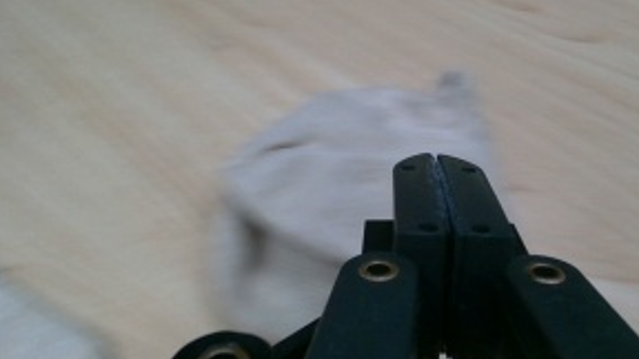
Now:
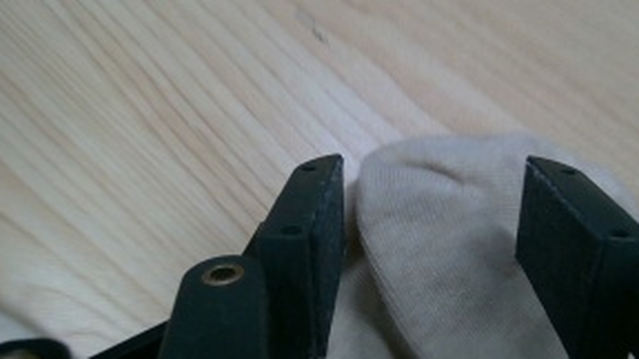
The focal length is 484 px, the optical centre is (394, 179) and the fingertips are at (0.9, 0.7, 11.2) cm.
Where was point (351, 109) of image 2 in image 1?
[241, 96]
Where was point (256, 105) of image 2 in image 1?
[165, 99]
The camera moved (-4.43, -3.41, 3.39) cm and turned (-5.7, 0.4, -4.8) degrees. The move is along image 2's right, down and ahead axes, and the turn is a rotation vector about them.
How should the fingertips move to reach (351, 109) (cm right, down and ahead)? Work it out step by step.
Match in image 1: (241, 96)
Lens distortion: small
Without the rotation = (241, 96) rotated by (5.7, -0.4, 4.8) degrees = (243, 32)
Parallax in x = 243 - 351 = -108 px
Pixels from centre = 243 - 394 = -151 px
Depth = (focal length · move right - pixels from centre · move ahead) / parallax = (484 · (-4.43) - (-151) · 3.39) / (-108) = (-2144.12 - (-511.89)) / (-108) = -1632.23 / (-108) = 15.1 cm
Right of the camera = (x - centre x) · depth / focal length = (351 - 394) · 15.1 / 484 = -1.3 cm
Down from the camera = (y - centre y) · depth / focal length = (109 - 179) · 15.1 / 484 = -2.2 cm
From the fingertips = (right, down, depth) - fingertips = (-1.3, -2.2, 15.1) - (0.9, 0.7, 11.2) = (-2.2, -2.9, 3.9) cm
Between the fingers? no
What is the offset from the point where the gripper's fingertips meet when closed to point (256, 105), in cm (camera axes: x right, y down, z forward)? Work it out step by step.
Match in image 1: (165, 99)
Lens distortion: small
Without the rotation = (165, 99) rotated by (5.7, -0.4, 4.8) degrees = (165, 28)
Parallax in x = 165 - 256 = -91 px
Pixels from centre = 165 - 394 = -229 px
Depth = (focal length · move right - pixels from centre · move ahead) / parallax = (484 · (-4.43) - (-229) · 3.39) / (-91) = (-2144.12 - (-776.31)) / (-91) = -1367.81 / (-91) = 15.0 cm
Right of the camera = (x - centre x) · depth / focal length = (256 - 394) · 15.0 / 484 = -4.3 cm
Down from the camera = (y - centre y) · depth / focal length = (105 - 179) · 15.0 / 484 = -2.3 cm
From the fingertips = (right, down, depth) - fingertips = (-4.3, -2.3, 15.0) - (0.9, 0.7, 11.2) = (-5.2, -3.0, 3.8) cm
Between the fingers? no
